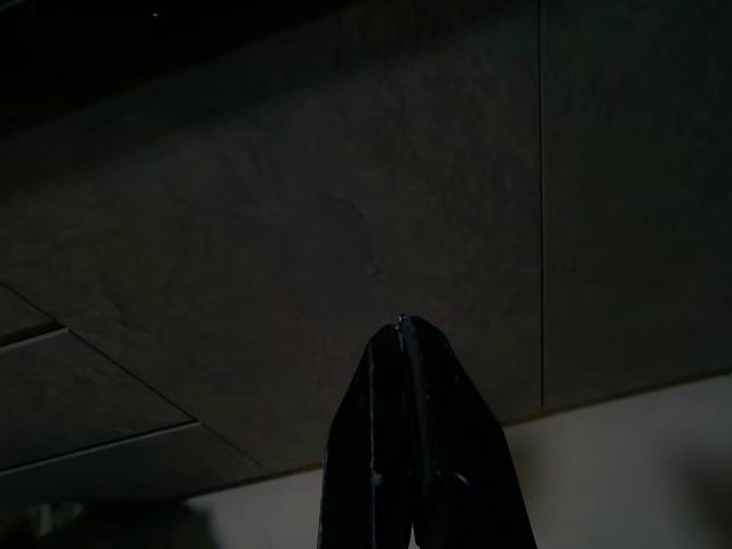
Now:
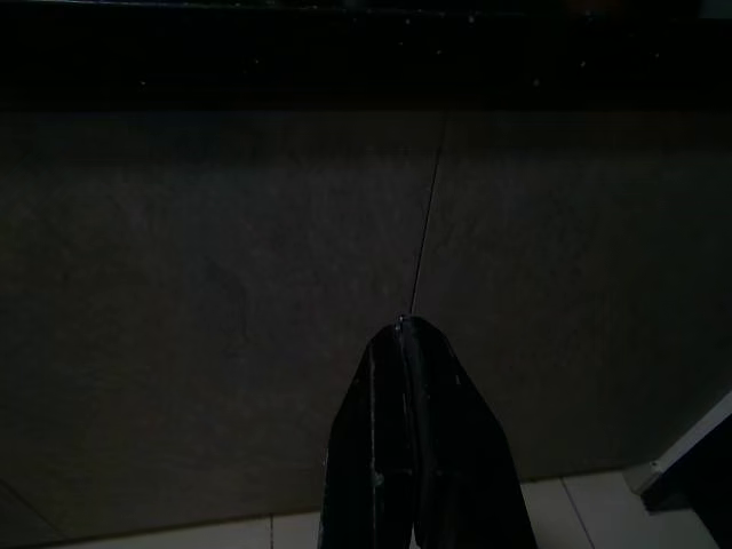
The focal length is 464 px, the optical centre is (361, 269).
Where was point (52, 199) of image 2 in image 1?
[171, 168]
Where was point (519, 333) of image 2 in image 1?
[682, 197]
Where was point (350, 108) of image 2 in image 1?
out of view
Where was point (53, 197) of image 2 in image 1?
[171, 166]
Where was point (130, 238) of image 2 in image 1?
[246, 188]
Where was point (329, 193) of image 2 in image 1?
[423, 87]
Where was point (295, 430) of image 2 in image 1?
hidden
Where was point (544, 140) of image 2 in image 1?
out of view
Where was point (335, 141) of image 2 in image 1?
[415, 23]
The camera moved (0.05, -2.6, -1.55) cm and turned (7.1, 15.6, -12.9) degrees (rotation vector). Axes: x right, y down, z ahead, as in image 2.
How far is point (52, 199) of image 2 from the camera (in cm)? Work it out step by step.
In image 1: (171, 168)
Lens distortion: small
Corrected for the turn = (171, 168) rotated by (-7.1, -15.6, 12.9) degrees = (36, 155)
Parallax in y = 155 - 199 = -44 px
Pixels from centre = 155 - 269 = -114 px
Depth = (focal length * move down - pixels from centre * move ahead) / parallax = (464 * (-2.6) - (-114) * (-1.55)) / (-44) = (-1206.4 - 176.7) / (-44) = -1383.1 / (-44) = 31.4 cm
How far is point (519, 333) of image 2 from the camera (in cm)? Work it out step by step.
In image 1: (682, 197)
Lens distortion: small
Corrected for the turn = (682, 197) rotated by (-7.1, -15.6, 12.9) degrees = (522, 311)
Parallax in y = 311 - 333 = -22 px
Pixels from centre = 311 - 269 = 42 px
Depth = (focal length * move down - pixels from centre * move ahead) / parallax = (464 * (-2.6) - 42 * (-1.55)) / (-22) = (-1206.4 - (-65.1)) / (-22) = -1141.3 / (-22) = 51.9 cm
